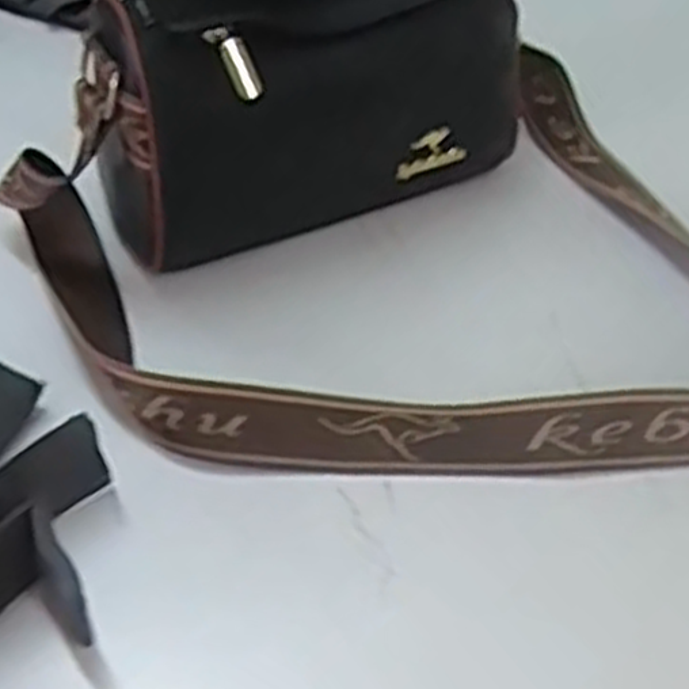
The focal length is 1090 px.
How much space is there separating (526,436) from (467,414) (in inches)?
1.23

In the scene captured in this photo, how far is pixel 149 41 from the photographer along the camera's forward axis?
51.7 cm

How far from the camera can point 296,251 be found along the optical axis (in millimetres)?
629

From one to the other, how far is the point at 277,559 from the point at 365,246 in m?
0.219

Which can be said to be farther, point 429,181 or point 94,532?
point 429,181

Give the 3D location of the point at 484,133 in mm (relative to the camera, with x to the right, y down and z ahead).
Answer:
(82, -123, 631)

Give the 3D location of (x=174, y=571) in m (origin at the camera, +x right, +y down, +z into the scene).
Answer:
(-0.074, 0.099, 0.474)

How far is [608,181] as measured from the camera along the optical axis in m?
0.676

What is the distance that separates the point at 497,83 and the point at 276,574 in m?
0.306

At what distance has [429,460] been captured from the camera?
20.21 inches

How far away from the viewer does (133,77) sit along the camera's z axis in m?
0.523

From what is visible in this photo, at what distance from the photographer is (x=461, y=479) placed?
506 mm

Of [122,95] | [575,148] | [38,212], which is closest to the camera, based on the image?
[122,95]

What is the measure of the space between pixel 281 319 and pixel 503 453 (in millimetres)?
163

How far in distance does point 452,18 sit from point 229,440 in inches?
10.05

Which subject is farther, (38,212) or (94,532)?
(38,212)

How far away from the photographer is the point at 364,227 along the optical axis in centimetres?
63.9

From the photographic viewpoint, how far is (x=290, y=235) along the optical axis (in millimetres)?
630

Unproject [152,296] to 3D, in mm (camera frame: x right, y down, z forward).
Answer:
(-105, -26, 599)

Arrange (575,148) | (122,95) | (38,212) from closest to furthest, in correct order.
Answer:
(122,95), (38,212), (575,148)

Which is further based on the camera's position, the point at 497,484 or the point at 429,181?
the point at 429,181

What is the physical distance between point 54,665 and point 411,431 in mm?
189

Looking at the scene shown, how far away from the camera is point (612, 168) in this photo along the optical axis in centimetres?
68.3
